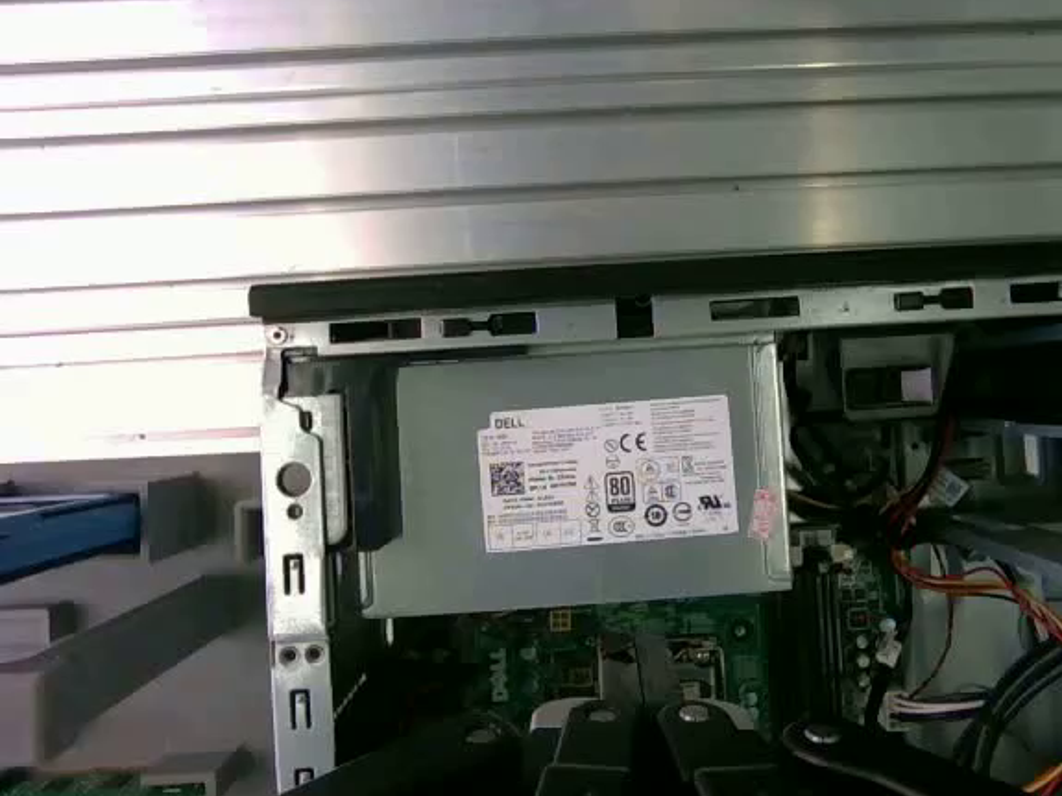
### If this photo is mirrored horizontally, which side of the blue strip at [67, 530] will the power supply at [571, 477] be on, left or right?
left

### If objects are stored in an array ordered by image column, with index 0 at the left, which gets the last index: the power supply at [571, 477] or the blue strip at [67, 530]?
the power supply

